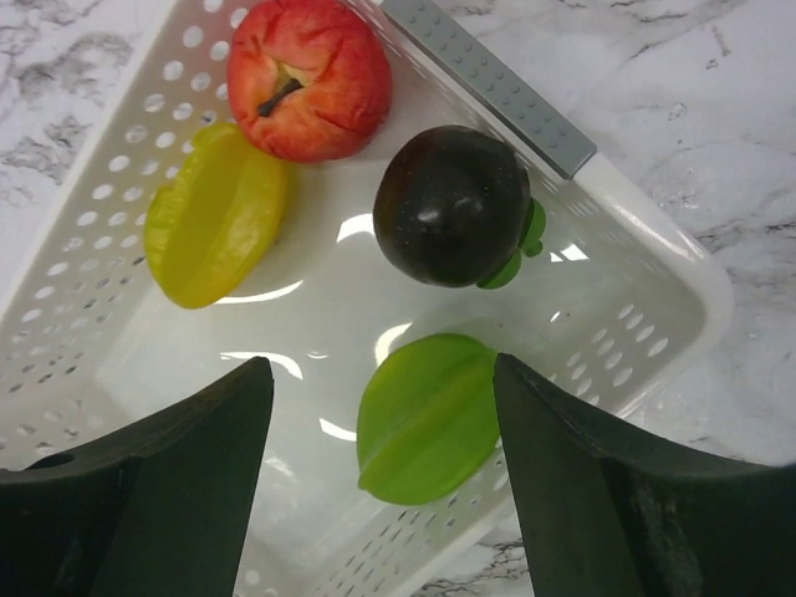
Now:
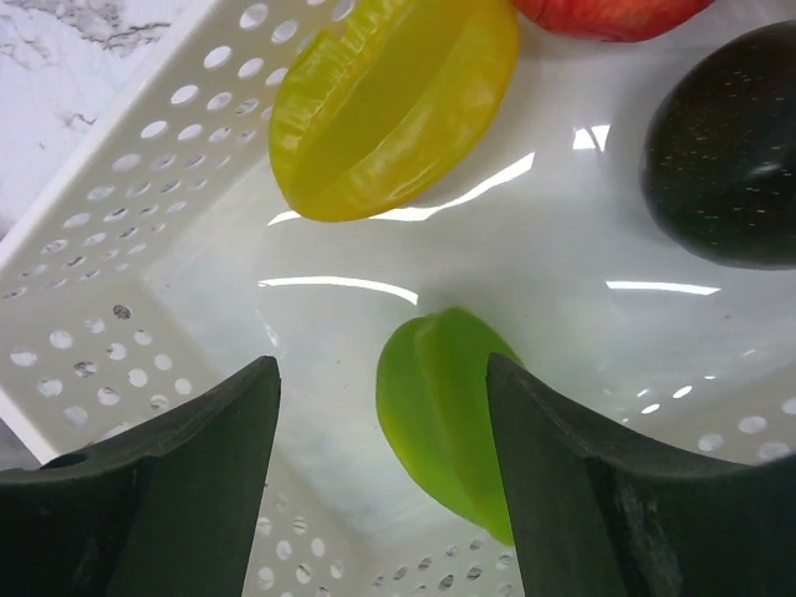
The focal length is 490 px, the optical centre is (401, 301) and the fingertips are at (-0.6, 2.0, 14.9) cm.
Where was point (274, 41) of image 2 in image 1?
[128, 200]
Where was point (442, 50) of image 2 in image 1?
[235, 185]
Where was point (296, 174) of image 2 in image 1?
[167, 282]
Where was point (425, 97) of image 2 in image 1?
[230, 215]
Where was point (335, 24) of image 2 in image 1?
[168, 180]
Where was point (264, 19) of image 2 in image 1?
[111, 192]
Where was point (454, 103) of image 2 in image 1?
[251, 216]
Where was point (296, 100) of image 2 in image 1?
[155, 232]
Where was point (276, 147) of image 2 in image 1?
[151, 263]
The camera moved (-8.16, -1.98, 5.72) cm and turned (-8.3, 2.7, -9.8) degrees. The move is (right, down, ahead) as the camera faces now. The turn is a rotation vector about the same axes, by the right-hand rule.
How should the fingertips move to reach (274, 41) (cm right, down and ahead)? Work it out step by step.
In image 1: (128, 200)
Lens distortion: small
With the camera's turn undone = (128, 200) rotated by (8.3, -2.7, 9.8) degrees = (112, 68)
Shift in x = 112 − 274 = -162 px
Pixels from centre = 112 − 401 = -289 px
Depth = (focal length × move right − pixels from centre × move ahead) ÷ shift = (490 × (-8.16) − (-289) × 5.72) ÷ (-162) = (-3998.4 − (-1653.08)) ÷ (-162) = -2345.32 ÷ (-162) = 14.5 cm
Right of the camera = (x − centre x) × depth ÷ focal length = (274 − 401) × 14.5 ÷ 490 = -3.8 cm
Down from the camera = (y − centre y) × depth ÷ focal length = (41 − 301) × 14.5 ÷ 490 = -7.7 cm
From the fingertips = (right, down, depth) − fingertips = (-3.8, -7.7, 14.5) − (-0.6, 2.0, 14.9) = (-3.2, -9.7, -0.4) cm
Would the fingertips close on that exact spot? no
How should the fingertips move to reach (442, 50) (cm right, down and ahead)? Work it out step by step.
In image 1: (235, 185)
Lens distortion: small
With the camera's turn undone = (235, 185) rotated by (8.3, -2.7, 9.8) degrees = (230, 73)
Shift in x = 230 − 442 = -212 px
Pixels from centre = 230 − 401 = -171 px
Depth = (focal length × move right − pixels from centre × move ahead) ÷ shift = (490 × (-8.16) − (-171) × 5.72) ÷ (-212) = (-3998.4 − (-978.12)) ÷ (-212) = -3020.28 ÷ (-212) = 14.2 cm
Right of the camera = (x − centre x) × depth ÷ focal length = (442 − 401) × 14.2 ÷ 490 = 1.2 cm
Down from the camera = (y − centre y) × depth ÷ focal length = (50 − 301) × 14.2 ÷ 490 = -7.3 cm
From the fingertips = (right, down, depth) − fingertips = (1.2, -7.3, 14.2) − (-0.6, 2.0, 14.9) = (1.8, -9.3, -0.7) cm
Would the fingertips close on that exact spot? no
